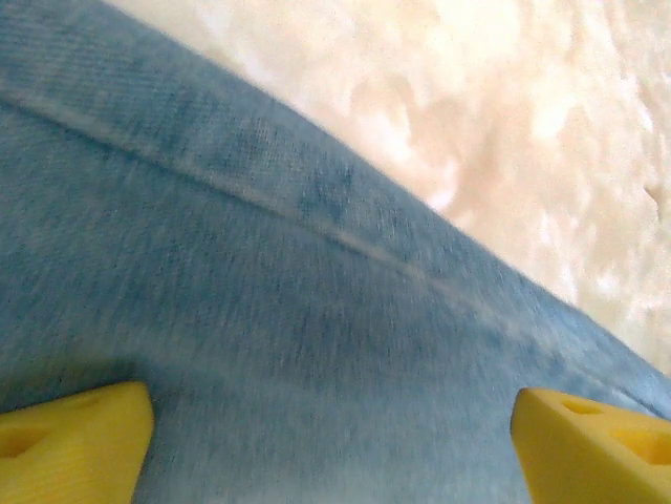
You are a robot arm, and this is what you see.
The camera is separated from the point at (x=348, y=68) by 0.115 metres.
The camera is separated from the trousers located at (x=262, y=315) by 0.105 metres.
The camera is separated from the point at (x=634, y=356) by 0.219 metres.
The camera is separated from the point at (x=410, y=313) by 0.131 metres.
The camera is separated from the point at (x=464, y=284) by 0.142 metres.
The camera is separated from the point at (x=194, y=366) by 0.099 metres.
